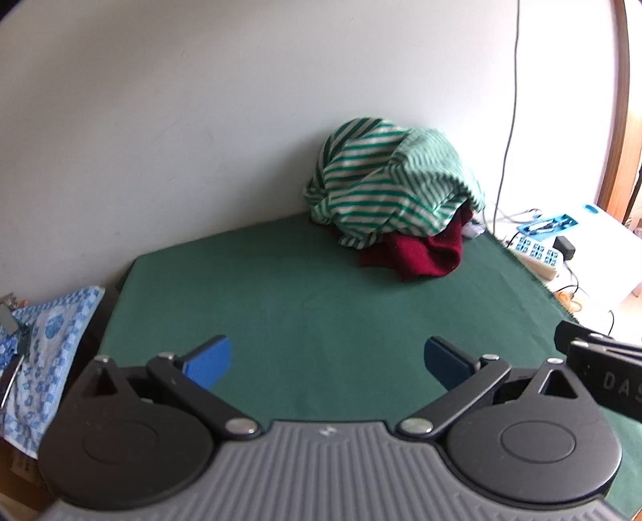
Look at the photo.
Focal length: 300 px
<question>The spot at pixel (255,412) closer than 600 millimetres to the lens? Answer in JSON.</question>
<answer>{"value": true}</answer>
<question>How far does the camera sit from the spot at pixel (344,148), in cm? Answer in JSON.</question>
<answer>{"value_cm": 52.4}</answer>
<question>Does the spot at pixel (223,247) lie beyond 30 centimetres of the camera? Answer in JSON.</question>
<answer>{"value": true}</answer>
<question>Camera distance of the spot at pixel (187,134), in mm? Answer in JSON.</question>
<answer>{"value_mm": 512}</answer>
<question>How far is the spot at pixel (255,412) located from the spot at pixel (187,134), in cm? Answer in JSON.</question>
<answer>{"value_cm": 52.7}</answer>
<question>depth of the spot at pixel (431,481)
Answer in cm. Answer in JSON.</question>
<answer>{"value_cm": 4.3}</answer>
